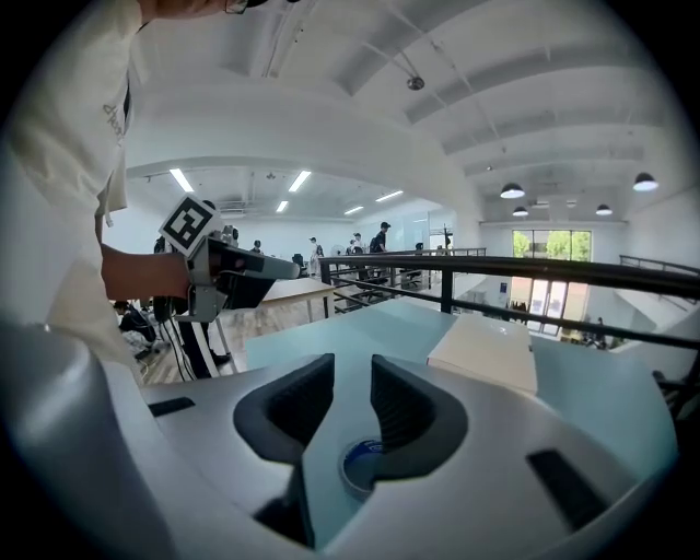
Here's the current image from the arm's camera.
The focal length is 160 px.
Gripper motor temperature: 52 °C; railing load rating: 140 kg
Prompt: i need the depth for the point at (457, 349)
Roughly is fine.
Response: Close to 34 cm.

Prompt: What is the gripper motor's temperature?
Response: 52 °C

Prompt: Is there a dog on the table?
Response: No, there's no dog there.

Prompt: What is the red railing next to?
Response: The railing is black, not red; it's beside the table.

Prompt: Give me the depth of the box at (487, 353). Roughly is fine.
Response: Approximately 30 cm.

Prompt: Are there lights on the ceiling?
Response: Yes, several are visible.

